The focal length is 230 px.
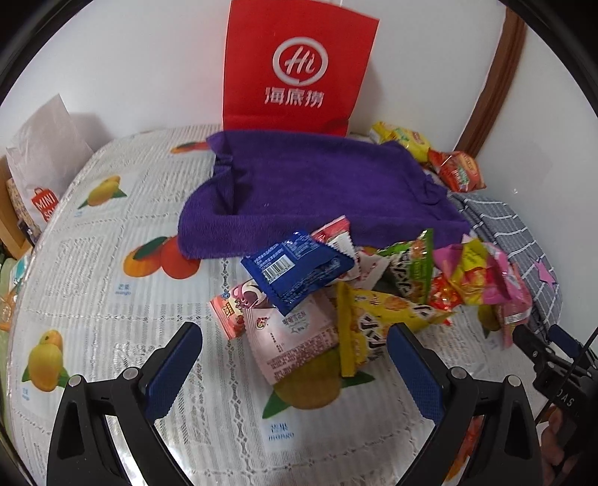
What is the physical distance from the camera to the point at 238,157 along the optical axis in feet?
0.984

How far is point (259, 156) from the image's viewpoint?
0.312 metres

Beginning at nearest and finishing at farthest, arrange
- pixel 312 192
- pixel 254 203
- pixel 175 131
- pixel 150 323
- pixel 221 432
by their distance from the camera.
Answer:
pixel 221 432 < pixel 150 323 < pixel 254 203 < pixel 312 192 < pixel 175 131

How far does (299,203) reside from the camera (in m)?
0.262

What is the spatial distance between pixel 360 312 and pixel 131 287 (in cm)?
19.4

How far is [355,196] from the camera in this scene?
292mm

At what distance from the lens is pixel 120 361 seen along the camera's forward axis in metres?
0.127

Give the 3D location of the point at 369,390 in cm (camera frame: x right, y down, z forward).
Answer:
(5.6, 9.9, 14.8)

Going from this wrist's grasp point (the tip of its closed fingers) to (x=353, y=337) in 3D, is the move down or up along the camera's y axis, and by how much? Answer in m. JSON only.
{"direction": "down", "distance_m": 0.021}

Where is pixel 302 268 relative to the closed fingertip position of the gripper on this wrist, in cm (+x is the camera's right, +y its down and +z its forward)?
(0.5, -2.9, 2.7)

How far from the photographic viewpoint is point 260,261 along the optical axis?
0.164 meters

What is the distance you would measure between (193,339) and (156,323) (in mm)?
85

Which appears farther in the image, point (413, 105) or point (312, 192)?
point (413, 105)

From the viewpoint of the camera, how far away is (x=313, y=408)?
5.34 inches

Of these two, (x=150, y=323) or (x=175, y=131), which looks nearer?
(x=150, y=323)

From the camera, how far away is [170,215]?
0.226m

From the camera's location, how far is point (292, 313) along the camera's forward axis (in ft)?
0.520

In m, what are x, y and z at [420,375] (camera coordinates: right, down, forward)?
(0.049, 0.046, 0.073)

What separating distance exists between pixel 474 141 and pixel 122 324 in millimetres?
890

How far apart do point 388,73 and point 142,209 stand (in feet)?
1.804

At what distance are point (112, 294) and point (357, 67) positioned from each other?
1.472 ft

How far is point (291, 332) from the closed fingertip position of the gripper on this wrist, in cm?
2.6

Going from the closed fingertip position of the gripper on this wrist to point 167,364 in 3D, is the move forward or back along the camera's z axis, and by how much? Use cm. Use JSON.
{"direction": "back", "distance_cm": 5.8}

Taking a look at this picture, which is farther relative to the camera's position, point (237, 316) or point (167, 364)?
point (237, 316)

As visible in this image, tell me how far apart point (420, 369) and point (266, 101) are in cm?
38.3

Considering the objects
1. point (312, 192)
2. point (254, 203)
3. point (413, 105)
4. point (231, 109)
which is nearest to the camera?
point (254, 203)

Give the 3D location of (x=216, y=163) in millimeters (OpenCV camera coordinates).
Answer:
(-86, -104, 224)
